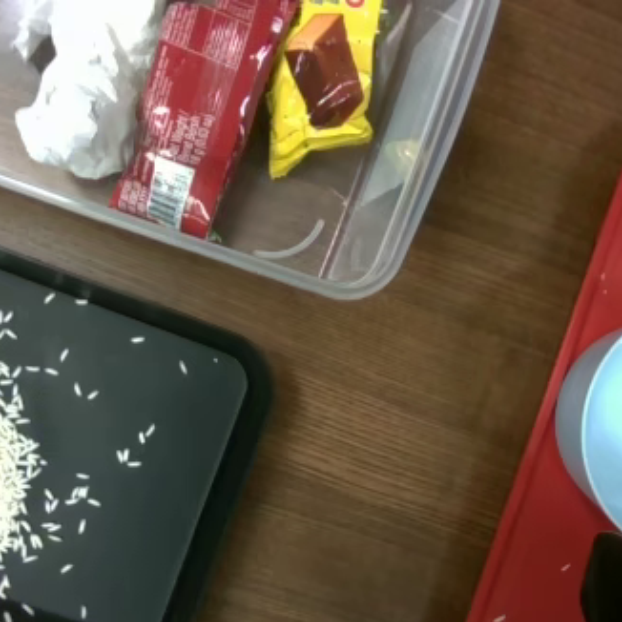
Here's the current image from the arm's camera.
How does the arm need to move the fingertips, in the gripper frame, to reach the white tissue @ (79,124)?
3 in to the left, 2 in up, 7 in forward
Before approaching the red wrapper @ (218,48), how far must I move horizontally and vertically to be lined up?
1 in to the left, 3 in up
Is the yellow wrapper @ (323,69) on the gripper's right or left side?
Right
